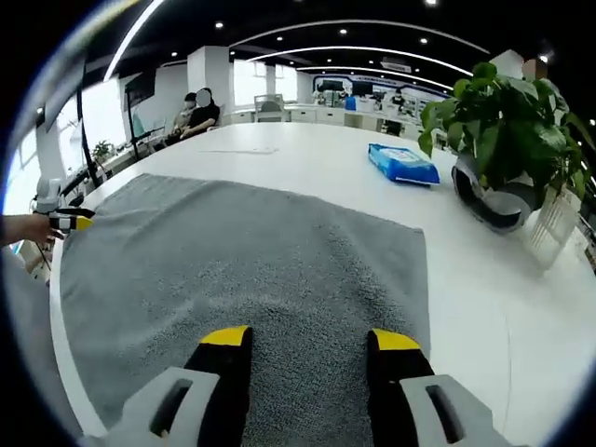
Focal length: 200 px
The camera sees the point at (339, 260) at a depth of 0.170 m.
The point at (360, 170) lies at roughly 0.347 m from the camera.
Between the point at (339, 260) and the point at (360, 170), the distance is 0.242 m.
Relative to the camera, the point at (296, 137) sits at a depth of 0.590 m.
